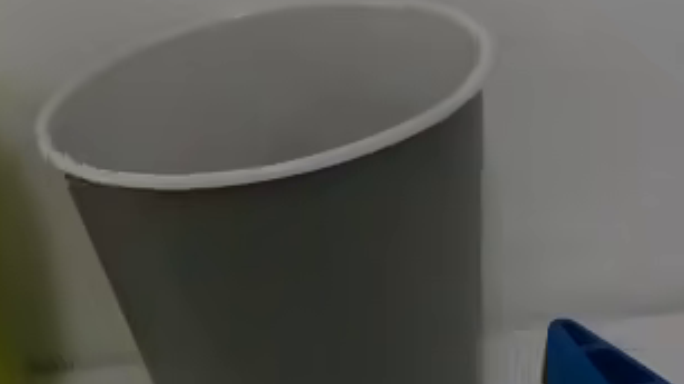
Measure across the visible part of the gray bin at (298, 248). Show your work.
Physical size ≈ 16.5 cm
Edge pixels: (115, 285), (479, 285)
Size in pixels = 479 − 115 = 364 px
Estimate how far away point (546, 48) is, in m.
0.489
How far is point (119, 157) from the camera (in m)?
0.450
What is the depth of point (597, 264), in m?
0.540
